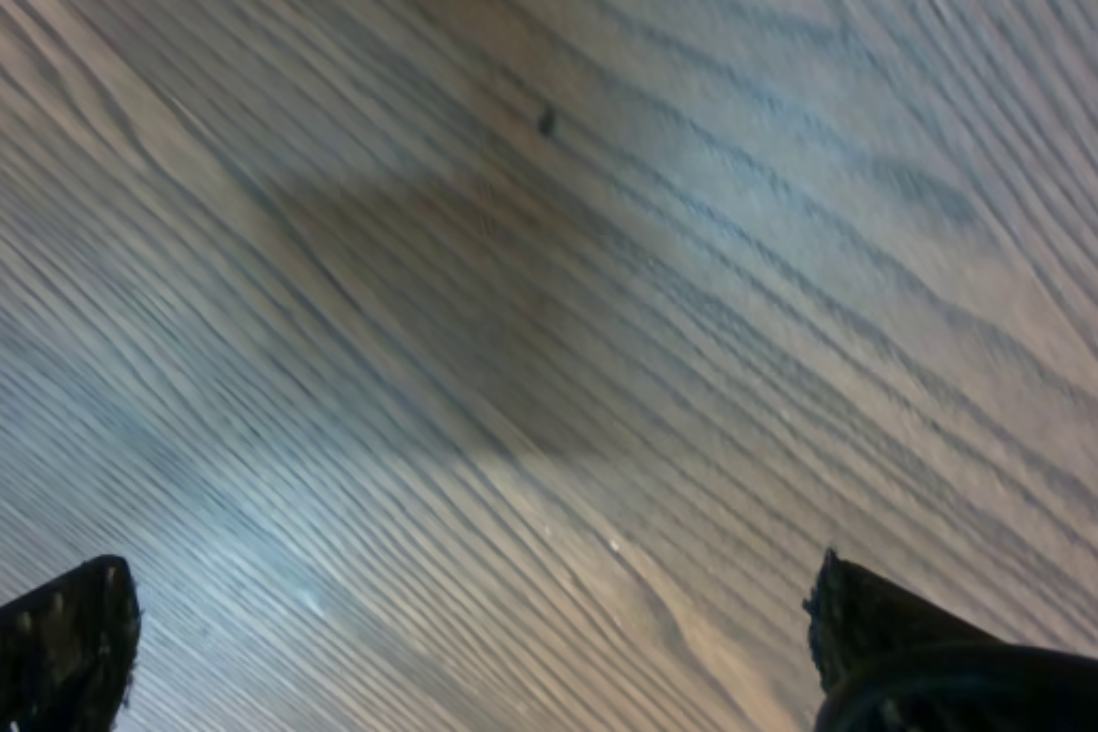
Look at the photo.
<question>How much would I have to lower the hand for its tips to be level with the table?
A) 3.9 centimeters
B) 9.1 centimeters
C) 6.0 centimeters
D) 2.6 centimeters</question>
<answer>B</answer>
